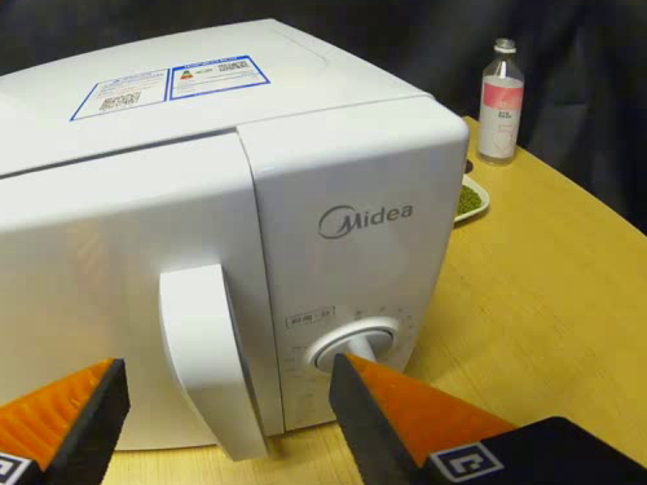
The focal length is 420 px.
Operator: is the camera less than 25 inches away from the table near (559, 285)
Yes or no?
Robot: Yes.
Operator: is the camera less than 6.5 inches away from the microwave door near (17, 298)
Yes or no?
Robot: Yes.
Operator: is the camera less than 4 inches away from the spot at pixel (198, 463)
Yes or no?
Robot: No.
